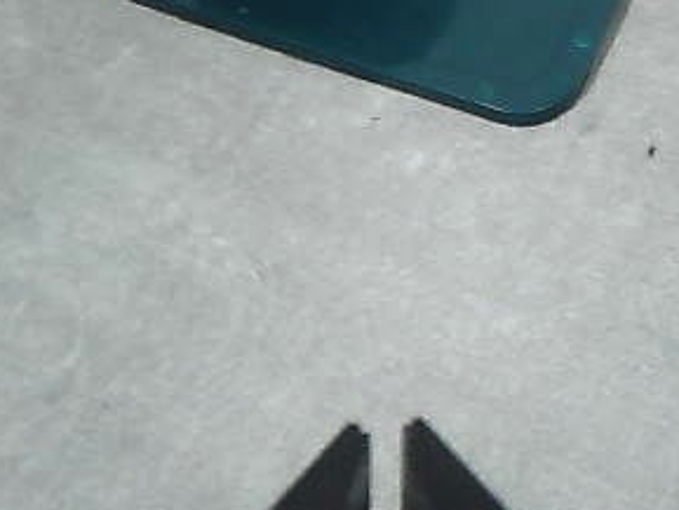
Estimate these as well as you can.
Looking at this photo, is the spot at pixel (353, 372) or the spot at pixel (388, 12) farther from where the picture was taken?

The spot at pixel (388, 12).

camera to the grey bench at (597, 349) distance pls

Roughly 0.350 meters.

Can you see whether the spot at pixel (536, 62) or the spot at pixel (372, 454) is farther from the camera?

The spot at pixel (536, 62).

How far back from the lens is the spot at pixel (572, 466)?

Roughly 0.335 meters.

